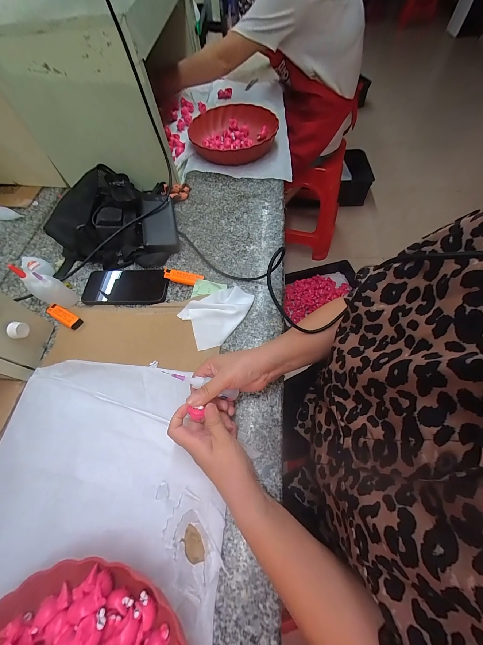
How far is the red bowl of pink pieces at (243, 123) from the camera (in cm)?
71.6
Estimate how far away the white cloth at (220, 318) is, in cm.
44.2
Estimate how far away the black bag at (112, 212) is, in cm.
54.7
